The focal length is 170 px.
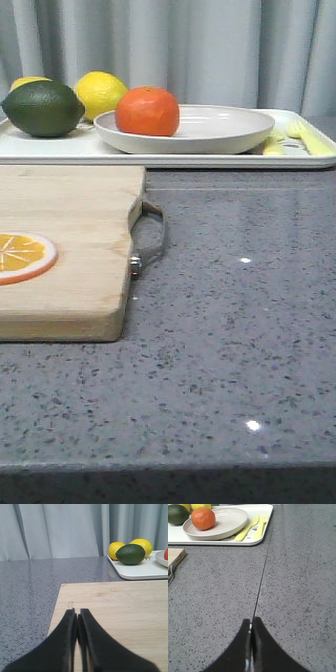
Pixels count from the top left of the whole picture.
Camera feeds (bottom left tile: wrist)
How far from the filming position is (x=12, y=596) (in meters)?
0.374

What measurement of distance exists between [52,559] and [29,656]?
0.629m

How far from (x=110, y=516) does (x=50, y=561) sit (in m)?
0.286

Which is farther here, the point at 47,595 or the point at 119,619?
the point at 47,595

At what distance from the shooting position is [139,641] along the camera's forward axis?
8.37 inches

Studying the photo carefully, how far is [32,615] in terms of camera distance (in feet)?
0.984

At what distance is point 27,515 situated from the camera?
1.959 feet

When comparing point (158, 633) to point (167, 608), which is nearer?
point (158, 633)

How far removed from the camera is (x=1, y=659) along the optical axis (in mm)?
211

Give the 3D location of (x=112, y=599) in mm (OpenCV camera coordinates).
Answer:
(51, 20, 312)

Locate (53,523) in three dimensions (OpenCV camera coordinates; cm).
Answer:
(-11.2, -23.7, 62.2)

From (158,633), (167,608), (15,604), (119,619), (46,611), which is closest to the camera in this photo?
(158,633)

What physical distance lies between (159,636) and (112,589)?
146 millimetres

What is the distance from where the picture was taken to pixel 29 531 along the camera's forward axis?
2.035ft

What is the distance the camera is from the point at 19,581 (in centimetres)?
45.4

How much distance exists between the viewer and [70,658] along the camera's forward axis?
0.242ft

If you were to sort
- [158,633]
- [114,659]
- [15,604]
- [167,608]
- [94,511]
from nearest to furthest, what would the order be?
[114,659] → [158,633] → [167,608] → [15,604] → [94,511]

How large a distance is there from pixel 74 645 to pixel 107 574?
1.310 feet

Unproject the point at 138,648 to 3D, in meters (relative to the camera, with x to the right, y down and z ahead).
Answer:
(0.062, 0.068, 0.202)

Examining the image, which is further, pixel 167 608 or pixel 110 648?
pixel 167 608

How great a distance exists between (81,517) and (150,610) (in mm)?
466

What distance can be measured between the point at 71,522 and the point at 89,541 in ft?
0.326

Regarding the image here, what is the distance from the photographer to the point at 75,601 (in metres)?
0.306
